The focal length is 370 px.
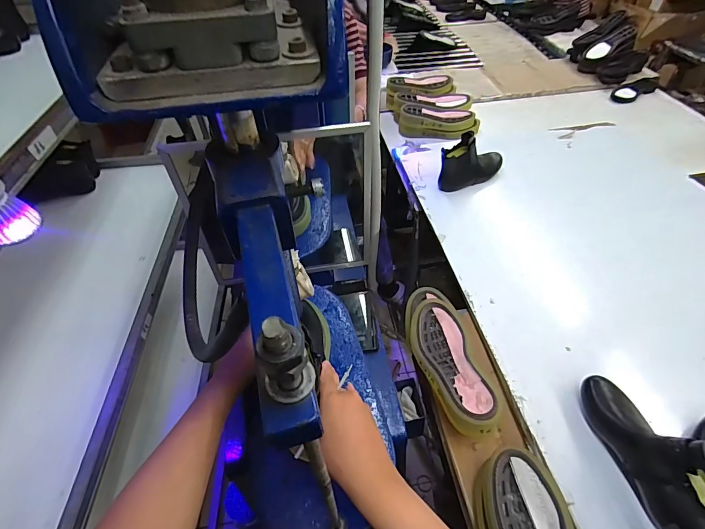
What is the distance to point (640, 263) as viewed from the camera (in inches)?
37.58

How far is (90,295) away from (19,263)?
18.7 cm

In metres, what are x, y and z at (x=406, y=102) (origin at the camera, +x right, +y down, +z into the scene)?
(0.193, -0.582, 1.351)

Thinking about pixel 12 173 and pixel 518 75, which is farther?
pixel 518 75

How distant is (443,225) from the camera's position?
3.206 feet

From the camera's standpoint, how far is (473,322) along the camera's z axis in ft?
2.572

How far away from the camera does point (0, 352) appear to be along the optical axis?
77.9 centimetres

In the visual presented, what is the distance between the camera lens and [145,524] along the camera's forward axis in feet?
1.162

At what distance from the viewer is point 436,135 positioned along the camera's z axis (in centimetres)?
133.2

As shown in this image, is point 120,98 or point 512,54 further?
point 512,54

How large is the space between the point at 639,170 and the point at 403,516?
124.9 centimetres

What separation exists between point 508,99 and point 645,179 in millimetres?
587

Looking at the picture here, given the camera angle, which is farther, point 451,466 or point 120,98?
point 451,466

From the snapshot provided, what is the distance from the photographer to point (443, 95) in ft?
4.644

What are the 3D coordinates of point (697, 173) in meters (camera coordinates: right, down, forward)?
(1.024, -0.270, 1.113)

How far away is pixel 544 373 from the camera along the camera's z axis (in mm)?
697

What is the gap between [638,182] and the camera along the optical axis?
44.40 inches

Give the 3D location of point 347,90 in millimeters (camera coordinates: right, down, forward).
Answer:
(-10, -348, 753)

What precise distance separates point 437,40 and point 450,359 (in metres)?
1.773

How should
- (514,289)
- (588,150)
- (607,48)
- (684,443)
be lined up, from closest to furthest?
1. (684,443)
2. (514,289)
3. (588,150)
4. (607,48)

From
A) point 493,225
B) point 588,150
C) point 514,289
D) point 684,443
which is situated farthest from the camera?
point 588,150

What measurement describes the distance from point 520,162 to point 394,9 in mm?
1390

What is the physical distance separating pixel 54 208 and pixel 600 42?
81.53 inches
